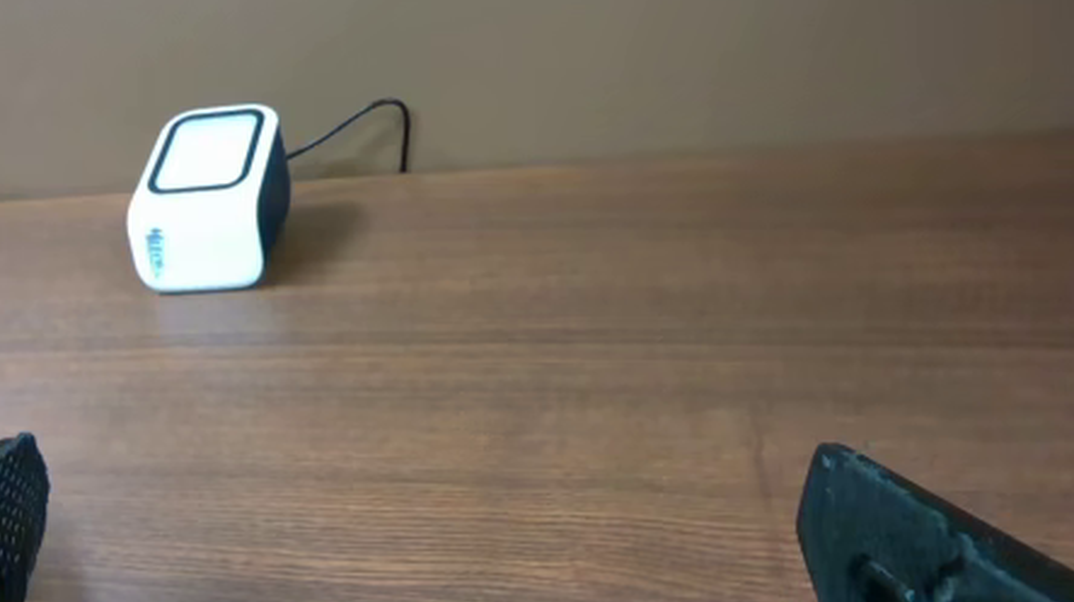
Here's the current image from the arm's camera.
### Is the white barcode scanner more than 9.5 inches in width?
no

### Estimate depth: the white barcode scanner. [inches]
20 inches

